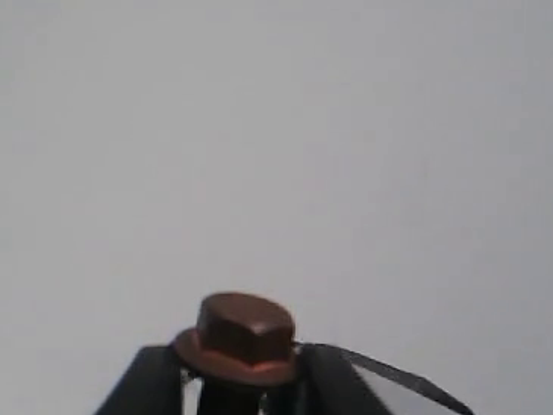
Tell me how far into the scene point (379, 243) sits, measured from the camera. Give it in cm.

70.5 cm

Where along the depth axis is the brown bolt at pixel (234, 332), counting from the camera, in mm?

109 mm

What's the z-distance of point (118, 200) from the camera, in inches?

28.6 in

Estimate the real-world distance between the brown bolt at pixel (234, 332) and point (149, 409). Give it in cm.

2.0 cm

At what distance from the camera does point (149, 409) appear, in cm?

9.2 cm

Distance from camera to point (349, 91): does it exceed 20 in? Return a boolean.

true

